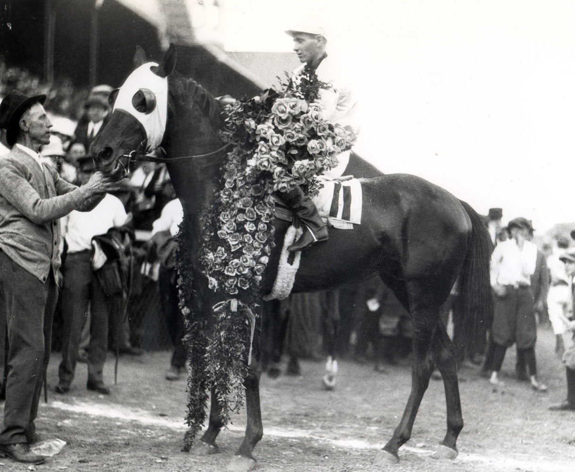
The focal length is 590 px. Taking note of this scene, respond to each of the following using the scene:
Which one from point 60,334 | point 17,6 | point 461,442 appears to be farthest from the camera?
point 60,334

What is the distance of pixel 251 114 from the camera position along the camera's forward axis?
399cm

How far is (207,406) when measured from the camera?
13.7 ft

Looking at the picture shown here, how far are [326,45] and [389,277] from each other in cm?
205

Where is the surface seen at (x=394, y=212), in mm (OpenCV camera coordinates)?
(821, -182, 4477)

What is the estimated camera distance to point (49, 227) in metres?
3.96

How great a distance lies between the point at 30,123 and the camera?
3900 millimetres

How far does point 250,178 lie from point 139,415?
2531mm

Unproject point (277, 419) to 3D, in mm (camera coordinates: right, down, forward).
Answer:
(-89, 1616, 5160)

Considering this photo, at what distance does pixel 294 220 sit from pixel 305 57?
1440mm

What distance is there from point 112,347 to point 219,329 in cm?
389

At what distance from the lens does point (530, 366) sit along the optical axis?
5.88 m

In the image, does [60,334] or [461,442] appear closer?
[461,442]

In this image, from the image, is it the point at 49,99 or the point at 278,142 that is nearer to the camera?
the point at 278,142

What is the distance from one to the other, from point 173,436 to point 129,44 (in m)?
3.81

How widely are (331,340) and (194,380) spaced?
2.61 meters

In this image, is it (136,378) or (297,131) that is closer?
(297,131)

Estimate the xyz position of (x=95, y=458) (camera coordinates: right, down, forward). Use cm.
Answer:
(-130, 150, 396)

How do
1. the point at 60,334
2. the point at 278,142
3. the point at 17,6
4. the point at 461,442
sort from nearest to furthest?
the point at 278,142
the point at 461,442
the point at 17,6
the point at 60,334

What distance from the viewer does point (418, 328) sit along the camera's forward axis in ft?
14.7

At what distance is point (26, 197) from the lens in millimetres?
3742

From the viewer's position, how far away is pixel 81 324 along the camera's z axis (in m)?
6.06

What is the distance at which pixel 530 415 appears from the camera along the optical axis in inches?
212
